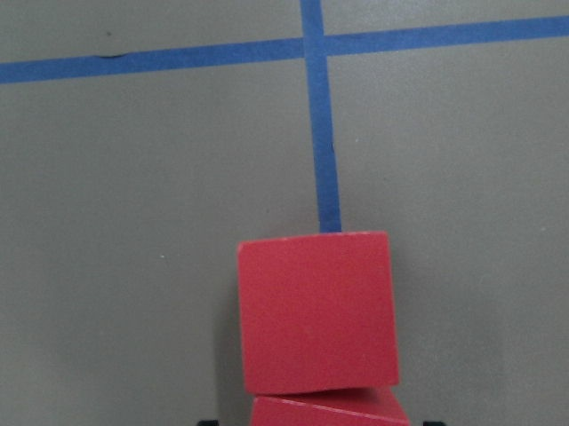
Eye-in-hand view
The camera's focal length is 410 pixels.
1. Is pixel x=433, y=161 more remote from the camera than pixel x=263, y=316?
Yes.
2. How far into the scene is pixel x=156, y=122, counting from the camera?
191 mm.
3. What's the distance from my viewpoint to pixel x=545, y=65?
190 mm.
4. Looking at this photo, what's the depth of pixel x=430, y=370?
179 mm.
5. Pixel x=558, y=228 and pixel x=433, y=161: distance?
63 mm.
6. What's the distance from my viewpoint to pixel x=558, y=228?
183 mm.
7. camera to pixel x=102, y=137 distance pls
190 mm.
